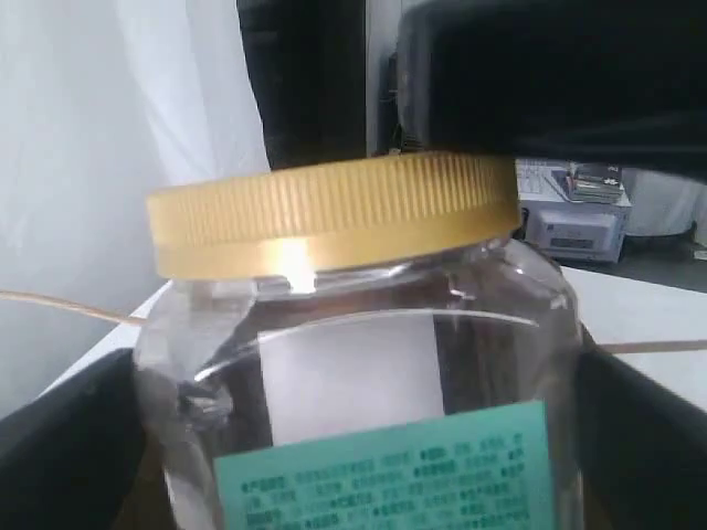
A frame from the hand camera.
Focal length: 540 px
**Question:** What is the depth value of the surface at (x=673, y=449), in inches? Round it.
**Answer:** approx. 3 in

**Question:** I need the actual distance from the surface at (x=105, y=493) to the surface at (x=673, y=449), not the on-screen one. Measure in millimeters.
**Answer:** approx. 97 mm

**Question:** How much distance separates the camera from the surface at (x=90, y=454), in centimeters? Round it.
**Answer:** approx. 10 cm

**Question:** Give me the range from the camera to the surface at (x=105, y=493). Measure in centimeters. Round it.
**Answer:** approx. 10 cm

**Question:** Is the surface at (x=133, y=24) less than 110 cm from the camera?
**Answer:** yes

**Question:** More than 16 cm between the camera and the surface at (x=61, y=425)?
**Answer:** no

